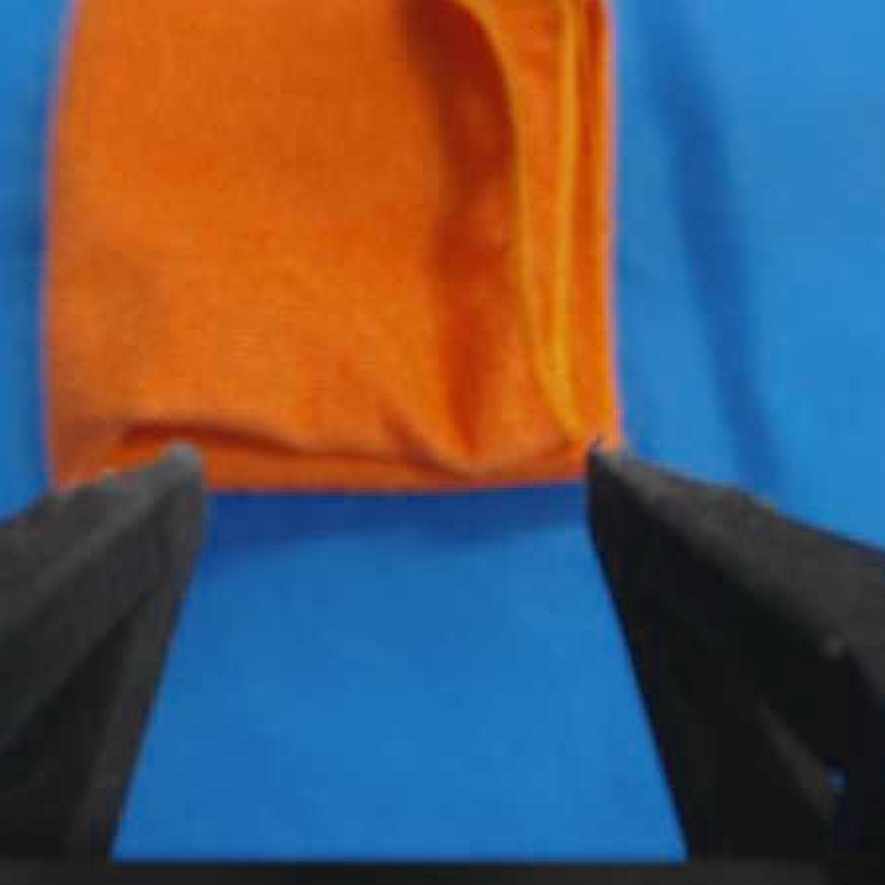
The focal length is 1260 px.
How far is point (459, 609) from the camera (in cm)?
30.0
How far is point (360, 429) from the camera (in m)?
0.31
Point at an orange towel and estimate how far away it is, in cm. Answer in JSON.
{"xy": [328, 261], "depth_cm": 32.9}
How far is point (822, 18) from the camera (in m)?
0.35
